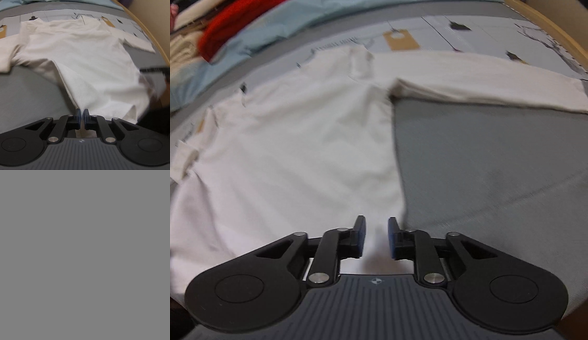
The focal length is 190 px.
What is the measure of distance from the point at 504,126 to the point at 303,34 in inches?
24.94

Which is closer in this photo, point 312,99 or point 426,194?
point 426,194

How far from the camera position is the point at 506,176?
197 millimetres

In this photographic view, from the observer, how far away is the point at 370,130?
0.257 m

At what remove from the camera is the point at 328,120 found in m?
0.278

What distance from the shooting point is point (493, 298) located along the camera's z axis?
4.2 cm

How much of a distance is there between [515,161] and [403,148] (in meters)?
0.147

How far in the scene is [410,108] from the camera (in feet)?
0.865

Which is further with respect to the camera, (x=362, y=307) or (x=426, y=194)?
(x=426, y=194)

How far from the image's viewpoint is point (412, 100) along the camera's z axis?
269 millimetres

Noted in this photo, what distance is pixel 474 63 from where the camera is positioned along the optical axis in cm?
28.7

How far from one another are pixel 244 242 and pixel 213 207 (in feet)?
0.341

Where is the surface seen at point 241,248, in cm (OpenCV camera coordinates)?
(-18.7, 9.9, 20.8)

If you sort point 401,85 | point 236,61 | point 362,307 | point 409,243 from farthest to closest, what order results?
1. point 236,61
2. point 401,85
3. point 409,243
4. point 362,307

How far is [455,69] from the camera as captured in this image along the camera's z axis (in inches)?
11.25

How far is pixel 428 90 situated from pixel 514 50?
284 mm

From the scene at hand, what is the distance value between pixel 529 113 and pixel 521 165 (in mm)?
105

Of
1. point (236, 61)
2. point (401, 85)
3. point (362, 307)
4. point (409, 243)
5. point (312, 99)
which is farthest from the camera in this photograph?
point (236, 61)

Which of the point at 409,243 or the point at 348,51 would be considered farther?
the point at 348,51

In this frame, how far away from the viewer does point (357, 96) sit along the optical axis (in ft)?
0.957

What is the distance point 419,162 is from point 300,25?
0.650 metres

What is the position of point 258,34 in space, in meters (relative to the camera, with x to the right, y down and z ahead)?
(-0.451, -0.536, 0.492)

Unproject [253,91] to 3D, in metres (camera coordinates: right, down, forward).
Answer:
(-0.318, -0.214, 0.391)
